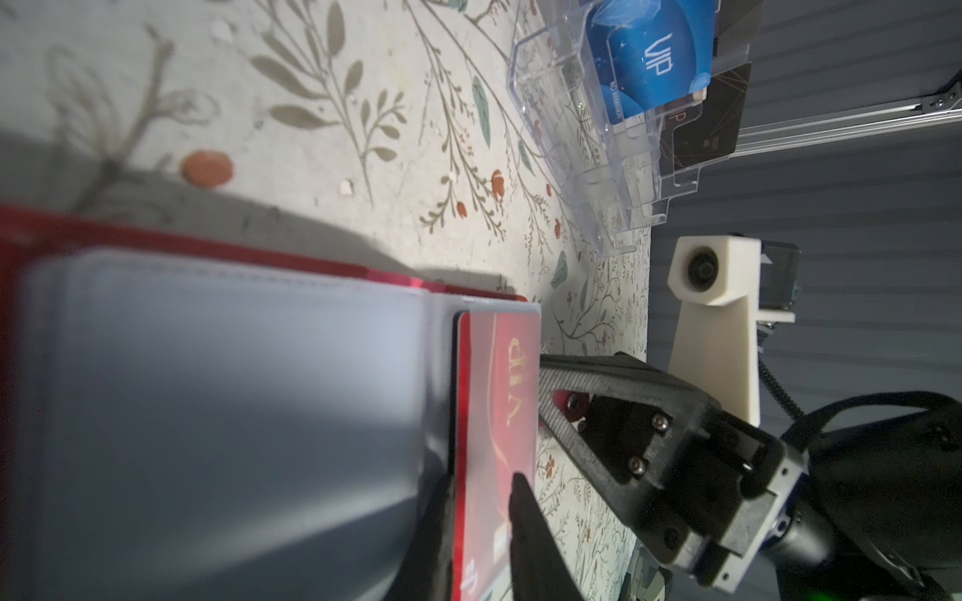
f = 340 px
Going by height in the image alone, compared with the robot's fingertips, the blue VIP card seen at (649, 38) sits higher.
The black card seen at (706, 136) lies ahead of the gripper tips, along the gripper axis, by 21.0 centimetres.
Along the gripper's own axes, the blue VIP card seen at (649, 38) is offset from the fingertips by 8.2 centimetres right, 12.1 centimetres up and 13.9 centimetres forward.
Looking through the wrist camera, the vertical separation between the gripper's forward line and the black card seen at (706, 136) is 7.7 centimetres up.
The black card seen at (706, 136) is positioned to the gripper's right.
